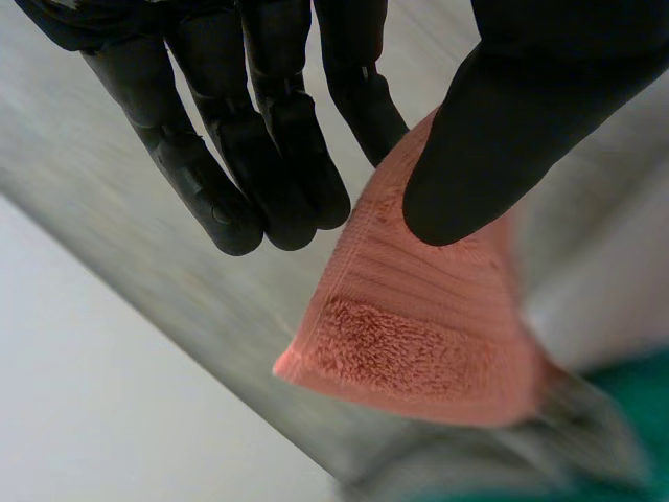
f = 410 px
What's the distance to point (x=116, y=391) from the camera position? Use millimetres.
About 569 millimetres.
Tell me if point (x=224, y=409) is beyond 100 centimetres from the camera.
No.
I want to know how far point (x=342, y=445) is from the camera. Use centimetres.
About 60.6 centimetres.
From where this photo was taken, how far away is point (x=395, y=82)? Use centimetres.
About 56.4 centimetres.
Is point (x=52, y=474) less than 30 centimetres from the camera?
No.
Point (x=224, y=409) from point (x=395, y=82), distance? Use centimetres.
About 51.0 centimetres.
